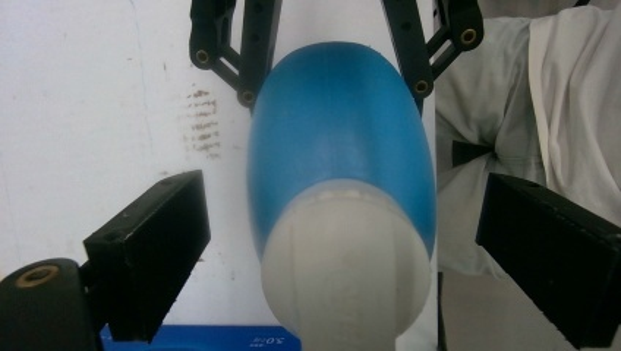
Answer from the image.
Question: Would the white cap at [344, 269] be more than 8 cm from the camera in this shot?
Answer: No.

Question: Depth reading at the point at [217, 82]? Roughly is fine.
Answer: I'd say 33 cm.

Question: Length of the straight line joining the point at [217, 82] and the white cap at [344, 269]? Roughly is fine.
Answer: roughly 31 cm

